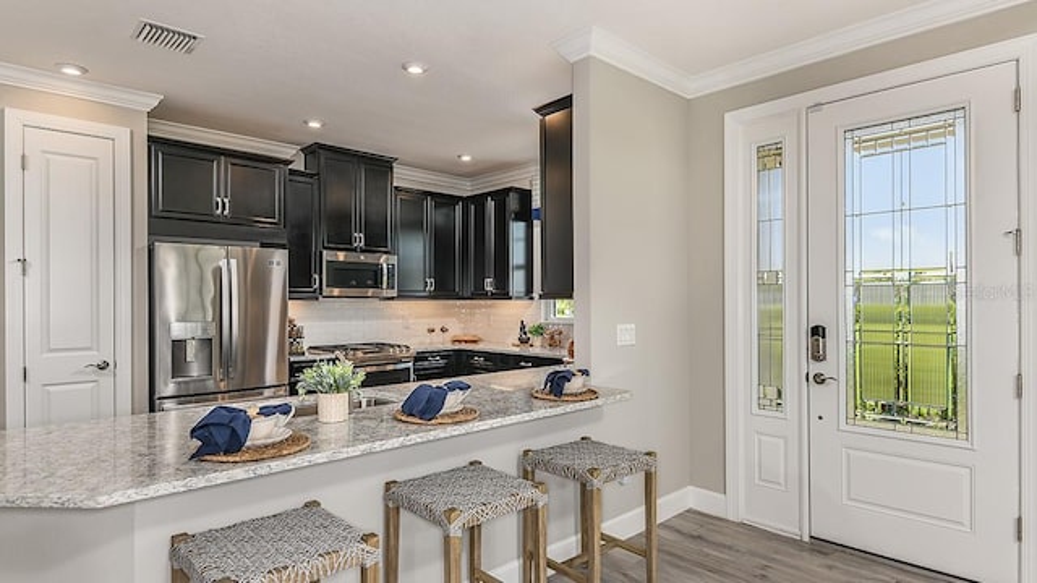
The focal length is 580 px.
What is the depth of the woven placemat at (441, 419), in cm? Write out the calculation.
Edges: (394, 418), (479, 414)
Real size ≈ 32.7 cm
Apparent size = √((479 - 394)² + (418 - 414)²) = 85 px
Distance from the camera = focal length × real size / apparent size = 580 × 32.7 / 85 = 223.1 cm
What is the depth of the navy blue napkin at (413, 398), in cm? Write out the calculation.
Edges: (425, 383), (414, 417)
Real size ≈ 13.5 cm
Apparent size = √((425 - 414)² + (417 - 383)²) = 36 px
Distance from the camera = focal length × real size / apparent size = 580 × 13.5 / 36 = 217.5 cm
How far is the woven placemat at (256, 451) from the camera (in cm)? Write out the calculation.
Edges: (201, 461), (303, 433)
Real size ≈ 32.2 cm
Apparent size = √((303 - 201)² + (461 - 433)²) = 106 px
Distance from the camera = focal length × real size / apparent size = 580 × 32.2 / 106 = 176.2 cm
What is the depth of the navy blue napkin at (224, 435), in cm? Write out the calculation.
Edges: (189, 432), (250, 432)
Real size ≈ 17.8 cm
Apparent size = 250 - 189 = 61 px
Distance from the camera = focal length × real size / apparent size = 580 × 17.8 / 61 = 169.2 cm
